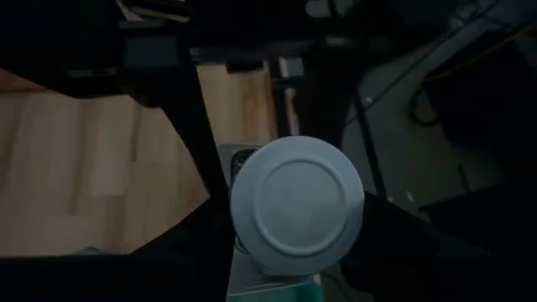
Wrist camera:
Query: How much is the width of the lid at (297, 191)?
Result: Approximately 4.6 cm
